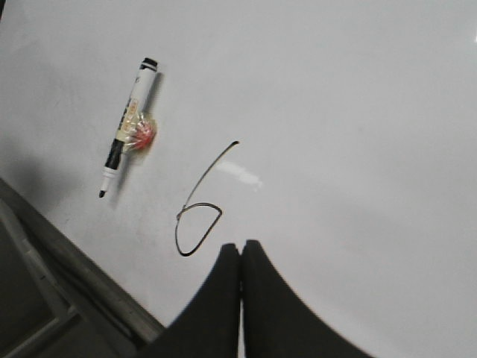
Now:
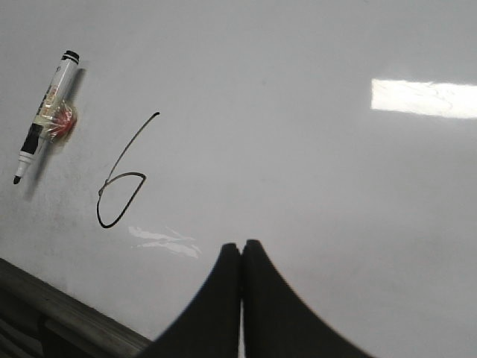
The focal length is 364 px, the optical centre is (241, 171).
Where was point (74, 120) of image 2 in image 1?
[154, 133]
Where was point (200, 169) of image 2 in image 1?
[279, 218]
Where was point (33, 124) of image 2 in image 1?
[115, 140]
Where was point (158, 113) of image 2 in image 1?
[237, 142]
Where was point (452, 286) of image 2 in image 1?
out of view
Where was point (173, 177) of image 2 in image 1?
[250, 218]
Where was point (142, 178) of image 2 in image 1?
[219, 212]
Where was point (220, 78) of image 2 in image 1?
[307, 115]
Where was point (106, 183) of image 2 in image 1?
[184, 209]
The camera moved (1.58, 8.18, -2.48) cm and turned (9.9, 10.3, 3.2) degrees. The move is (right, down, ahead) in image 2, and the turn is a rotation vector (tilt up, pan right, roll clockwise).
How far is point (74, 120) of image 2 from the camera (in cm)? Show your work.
Match in image 1: (154, 133)
Lens distortion: small
Corrected for the turn = (154, 133) rotated by (-9.9, -10.3, -3.2) degrees = (81, 203)
Disparity in y = 203 − 120 = 83 px
Pixels from centre = 203 − 171 = 32 px
Depth = (focal length × move down − pixels from centre × move ahead) / disparity = (364 × 8.18 − 32 × (-2.48)) / 83 = (2977.52 − (-79.36)) / 83 = 3056.88 / 83 = 36.8 cm
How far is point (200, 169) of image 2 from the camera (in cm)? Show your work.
Match in image 1: (279, 218)
Lens distortion: small
Corrected for the turn = (279, 218) rotated by (-9.9, -10.3, -3.2) degrees = (218, 283)
Disparity in y = 283 − 169 = 114 px
Pixels from centre = 283 − 171 = 112 px
Depth = (focal length × move down − pixels from centre × move ahead) / disparity = (364 × 8.18 − 112 × (-2.48)) / 114 = (2977.52 − (-277.76)) / 114 = 3255.28 / 114 = 28.6 cm
